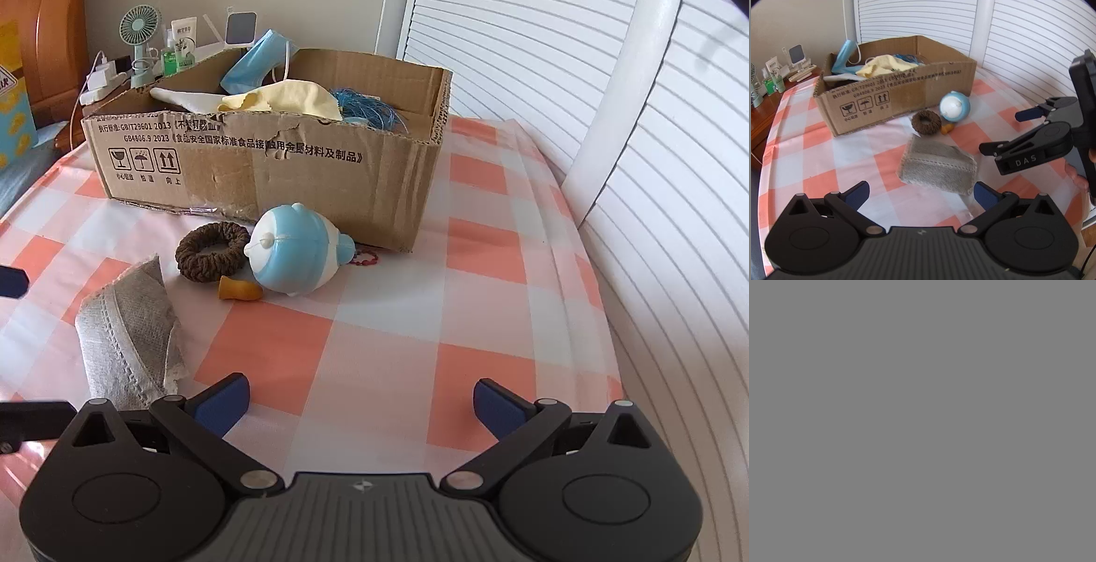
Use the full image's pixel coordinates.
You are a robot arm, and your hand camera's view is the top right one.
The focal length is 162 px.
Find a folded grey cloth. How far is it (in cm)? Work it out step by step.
Pixel: (938, 166)
Edge pixels: (902, 157), (976, 173)
Size in pixels = sqrt((976 - 902)**2 + (173 - 157)**2) = 76 px
Physical size ~ 8.8 cm
Depth = focal length * physical size / size in pixels = 162 * 8.8 / 76 = 18.8 cm
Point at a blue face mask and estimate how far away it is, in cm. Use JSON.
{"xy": [844, 56], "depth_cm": 29.5}
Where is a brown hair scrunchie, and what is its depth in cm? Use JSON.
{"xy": [927, 123], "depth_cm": 22.9}
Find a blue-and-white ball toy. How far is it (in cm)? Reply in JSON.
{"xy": [955, 106], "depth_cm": 21.4}
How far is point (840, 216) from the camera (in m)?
0.067
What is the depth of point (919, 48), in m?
0.393
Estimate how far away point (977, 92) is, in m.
0.302
